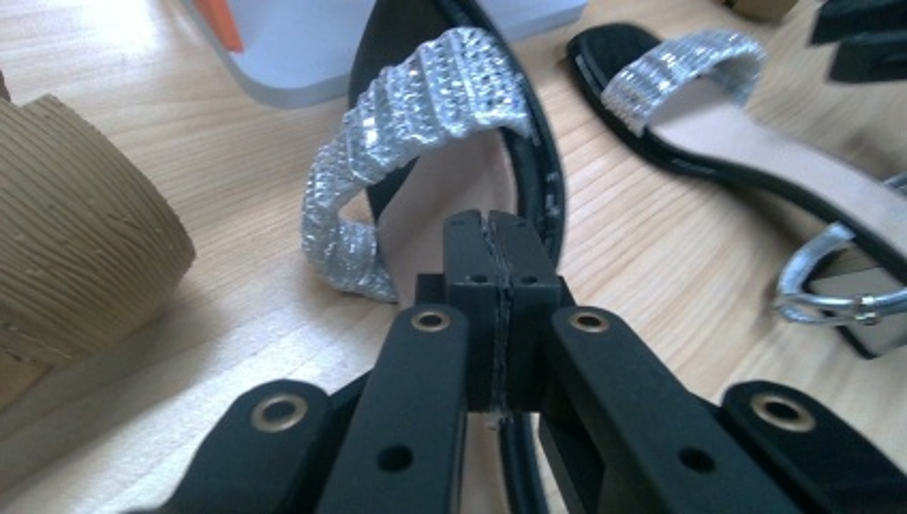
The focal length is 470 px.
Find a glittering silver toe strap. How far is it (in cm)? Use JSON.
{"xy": [715, 54], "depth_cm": 24.8}
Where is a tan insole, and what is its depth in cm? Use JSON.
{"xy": [460, 178], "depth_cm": 14.2}
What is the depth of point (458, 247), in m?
0.100
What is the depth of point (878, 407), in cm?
22.6
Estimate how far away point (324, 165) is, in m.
0.139
